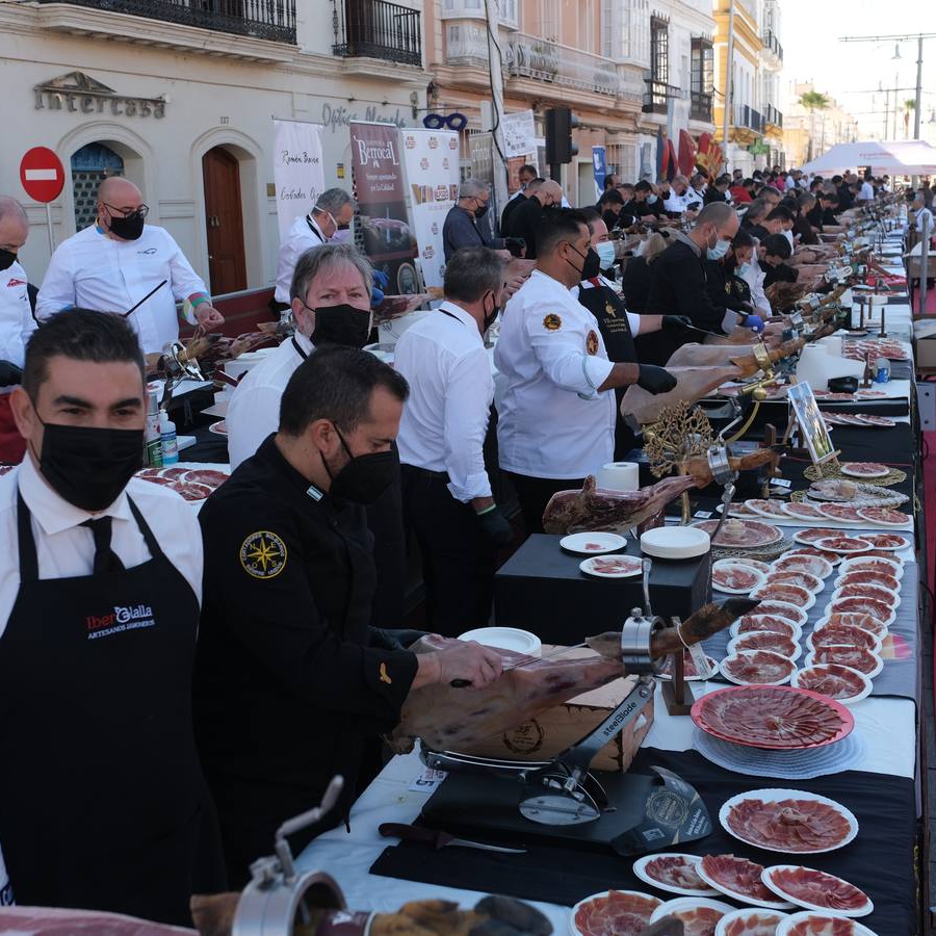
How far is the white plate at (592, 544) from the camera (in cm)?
355.9
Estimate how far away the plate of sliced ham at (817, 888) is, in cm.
215.6
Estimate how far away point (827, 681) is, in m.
3.12
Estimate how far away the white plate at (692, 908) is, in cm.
210.4
